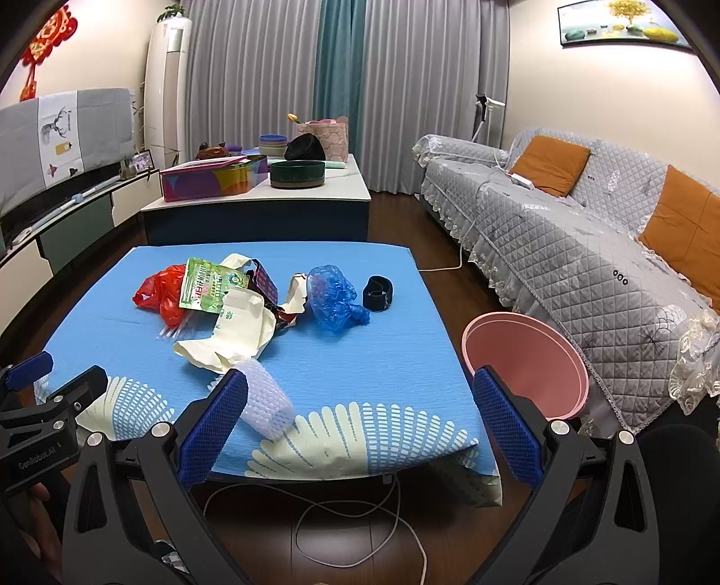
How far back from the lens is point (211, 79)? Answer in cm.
159.7 centimeters, roughly.
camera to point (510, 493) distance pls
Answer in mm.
The camera is 393 millimeters from point (510, 493).
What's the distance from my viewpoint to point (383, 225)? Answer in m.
1.665 meters.
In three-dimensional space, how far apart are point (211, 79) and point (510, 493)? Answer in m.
Around 3.045 meters.
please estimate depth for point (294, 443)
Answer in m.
0.227 meters from the camera.
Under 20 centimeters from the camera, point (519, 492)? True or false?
False.
